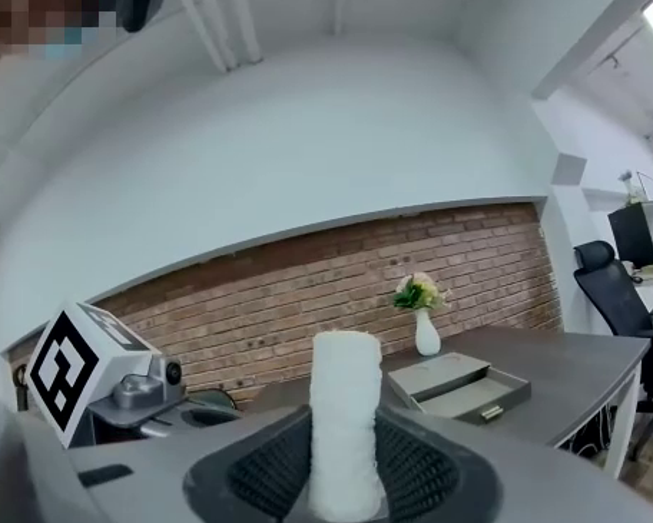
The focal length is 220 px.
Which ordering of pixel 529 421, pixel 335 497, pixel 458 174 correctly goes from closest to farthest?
1. pixel 335 497
2. pixel 529 421
3. pixel 458 174

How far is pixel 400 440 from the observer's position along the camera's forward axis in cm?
6.8

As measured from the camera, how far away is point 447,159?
1049 mm

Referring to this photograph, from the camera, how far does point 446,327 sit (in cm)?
96.3

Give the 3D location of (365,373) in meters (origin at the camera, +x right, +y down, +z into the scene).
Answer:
(0.019, 0.055, 0.097)

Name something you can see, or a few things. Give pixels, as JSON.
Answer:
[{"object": "office chair", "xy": [642, 317]}]

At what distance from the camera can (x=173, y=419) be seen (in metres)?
0.11

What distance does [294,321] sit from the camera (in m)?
0.98

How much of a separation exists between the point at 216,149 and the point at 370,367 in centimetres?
128.7

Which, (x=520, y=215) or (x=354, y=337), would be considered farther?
(x=520, y=215)

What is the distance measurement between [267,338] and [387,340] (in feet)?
1.89

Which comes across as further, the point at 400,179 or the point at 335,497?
the point at 400,179

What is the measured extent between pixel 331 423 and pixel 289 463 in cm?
2.7

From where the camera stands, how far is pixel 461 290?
1.01 m

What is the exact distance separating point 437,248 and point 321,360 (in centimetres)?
113.1

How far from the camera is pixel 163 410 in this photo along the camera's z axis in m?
0.11

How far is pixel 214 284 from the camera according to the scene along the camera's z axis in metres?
1.03

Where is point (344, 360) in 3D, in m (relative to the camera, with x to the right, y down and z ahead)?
(0.008, 0.049, 0.099)
